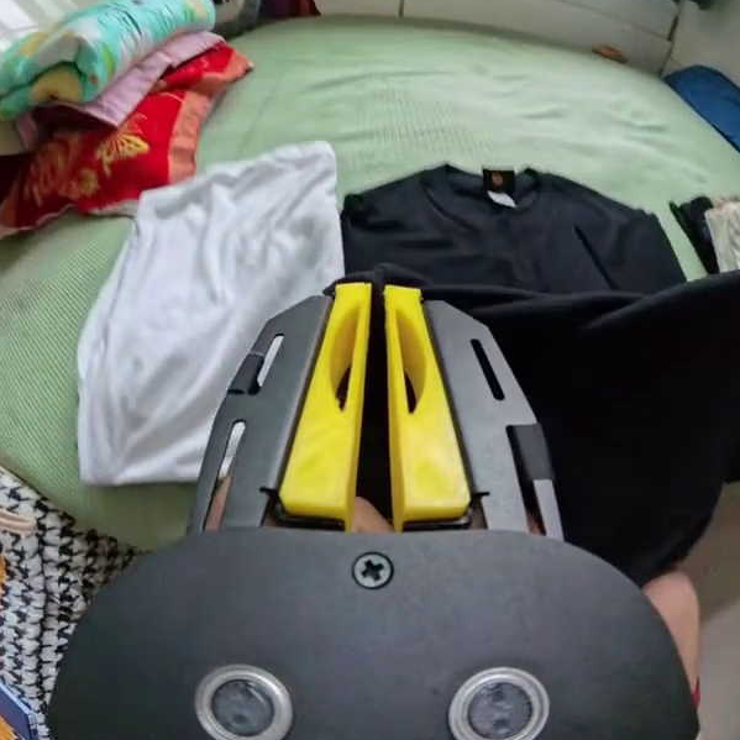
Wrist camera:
- Given the spot at pixel [454, 84] and the spot at pixel [211, 281], return the one farther from the camera.
- The spot at pixel [454, 84].
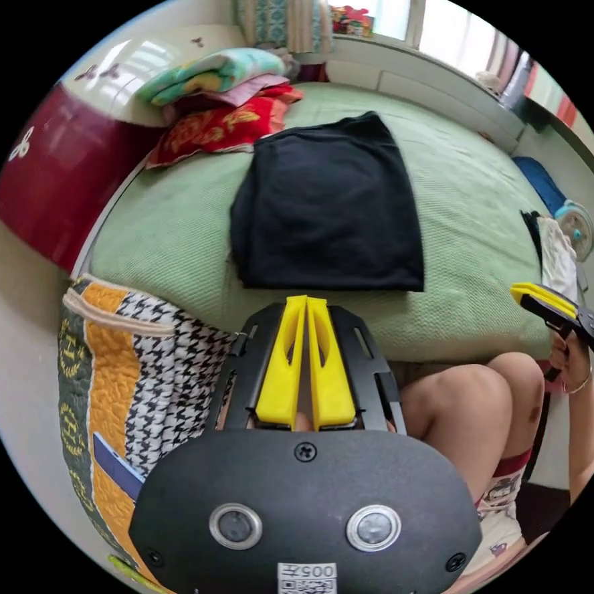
- Given the spot at pixel [219, 351] and the spot at pixel [195, 344], return the one farther from the camera.
- The spot at pixel [219, 351].
